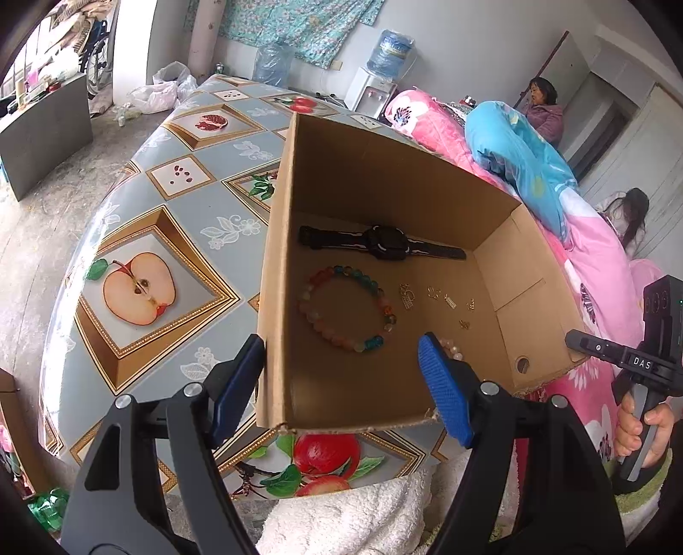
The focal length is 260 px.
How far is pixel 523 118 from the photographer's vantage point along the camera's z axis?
1.876 feet

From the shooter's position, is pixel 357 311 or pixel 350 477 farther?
pixel 357 311

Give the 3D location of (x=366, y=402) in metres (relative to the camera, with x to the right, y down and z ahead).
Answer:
(0.018, 0.104, 0.191)

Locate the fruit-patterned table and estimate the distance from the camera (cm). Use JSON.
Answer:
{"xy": [179, 200], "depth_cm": 22.5}

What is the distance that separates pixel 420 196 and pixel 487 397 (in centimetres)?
23.9

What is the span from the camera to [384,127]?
517 millimetres

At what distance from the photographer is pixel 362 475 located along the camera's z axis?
0.155 metres

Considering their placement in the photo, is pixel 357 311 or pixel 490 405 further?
pixel 357 311

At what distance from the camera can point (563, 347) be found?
0.204 meters

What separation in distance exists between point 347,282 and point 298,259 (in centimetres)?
5.1

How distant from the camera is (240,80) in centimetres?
46.4

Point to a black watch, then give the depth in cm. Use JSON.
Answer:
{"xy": [384, 245], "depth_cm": 27.4}

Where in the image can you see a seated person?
(542,106)

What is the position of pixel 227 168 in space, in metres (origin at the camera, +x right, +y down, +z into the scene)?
(-0.139, -0.124, 0.276)

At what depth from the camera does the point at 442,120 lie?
0.657 meters

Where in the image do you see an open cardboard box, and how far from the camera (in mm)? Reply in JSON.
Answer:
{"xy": [384, 179], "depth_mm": 249}

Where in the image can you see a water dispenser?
(371,92)

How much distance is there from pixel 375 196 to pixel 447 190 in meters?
0.081

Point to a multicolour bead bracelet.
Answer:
(371,341)

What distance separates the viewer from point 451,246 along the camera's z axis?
0.338 m

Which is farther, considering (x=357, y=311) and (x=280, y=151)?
(x=280, y=151)

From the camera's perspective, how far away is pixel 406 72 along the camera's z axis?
1584 millimetres

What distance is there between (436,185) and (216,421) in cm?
27.5
